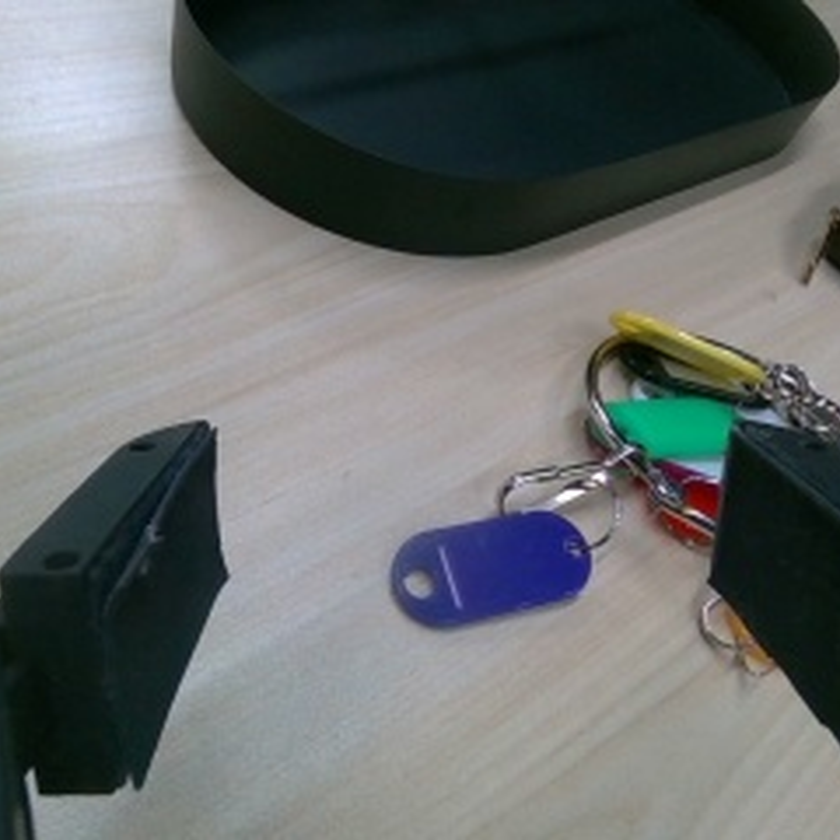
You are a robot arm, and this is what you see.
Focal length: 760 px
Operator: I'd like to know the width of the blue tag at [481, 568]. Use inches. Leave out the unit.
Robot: 0.8
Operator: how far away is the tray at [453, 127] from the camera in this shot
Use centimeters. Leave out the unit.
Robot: 26.4
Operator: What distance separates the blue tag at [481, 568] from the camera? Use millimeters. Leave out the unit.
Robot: 166
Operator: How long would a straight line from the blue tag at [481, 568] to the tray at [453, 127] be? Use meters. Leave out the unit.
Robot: 0.166
